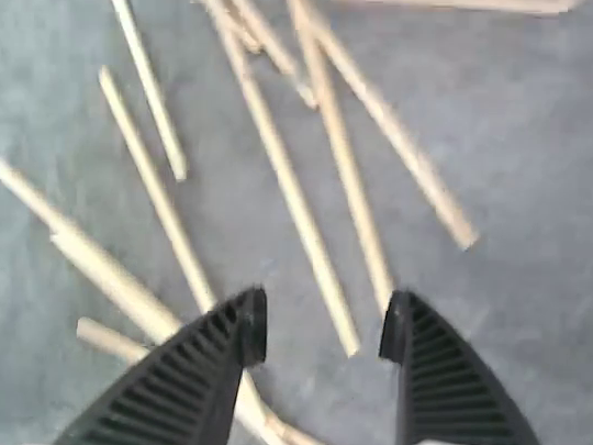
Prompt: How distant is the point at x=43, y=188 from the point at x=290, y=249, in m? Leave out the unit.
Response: 0.13

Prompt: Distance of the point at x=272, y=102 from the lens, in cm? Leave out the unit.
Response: 25

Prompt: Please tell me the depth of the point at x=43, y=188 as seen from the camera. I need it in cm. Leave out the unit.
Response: 25

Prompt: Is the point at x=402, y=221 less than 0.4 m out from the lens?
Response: yes

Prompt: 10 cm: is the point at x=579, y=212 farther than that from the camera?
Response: yes

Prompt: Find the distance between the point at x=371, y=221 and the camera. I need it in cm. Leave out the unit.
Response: 23

